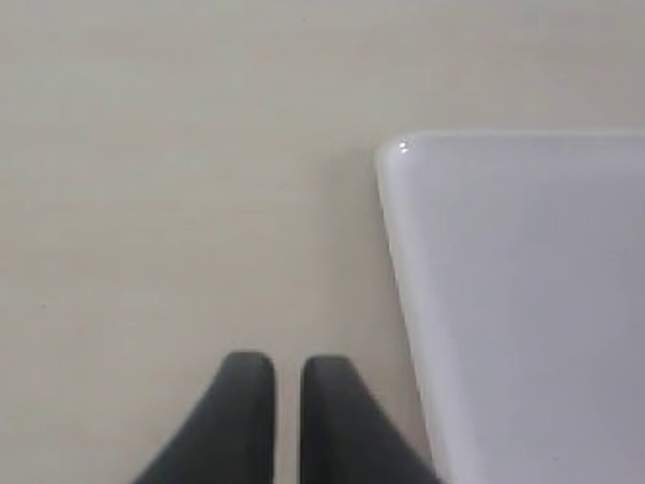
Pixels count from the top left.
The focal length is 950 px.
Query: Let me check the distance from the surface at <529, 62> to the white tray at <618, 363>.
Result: 260 mm
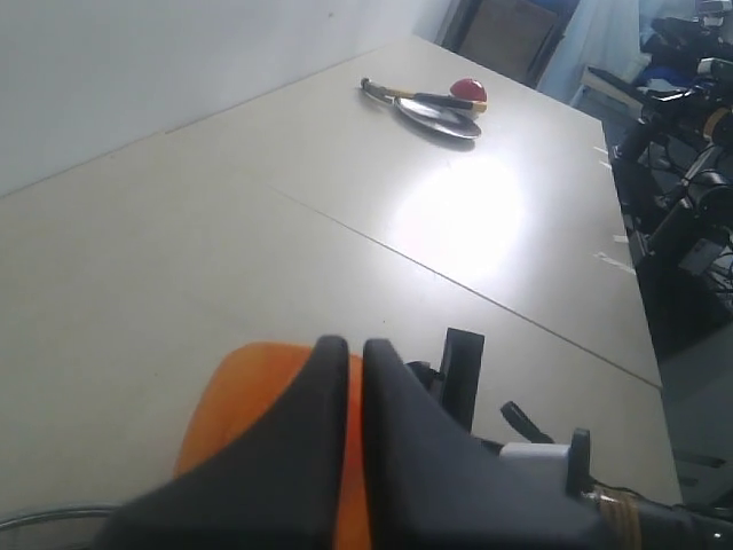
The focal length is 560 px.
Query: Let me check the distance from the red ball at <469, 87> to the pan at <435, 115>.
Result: 163 mm
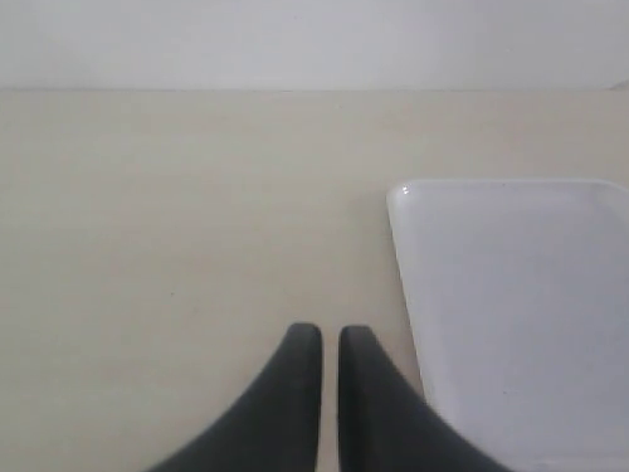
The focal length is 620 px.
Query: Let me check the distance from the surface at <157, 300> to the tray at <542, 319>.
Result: 240 mm
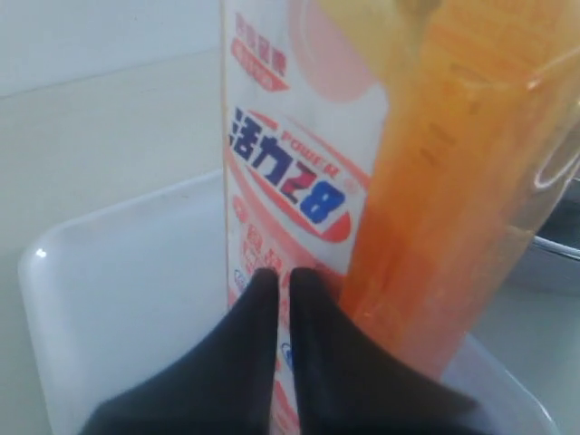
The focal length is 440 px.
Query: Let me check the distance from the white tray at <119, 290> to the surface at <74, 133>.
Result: 169 mm
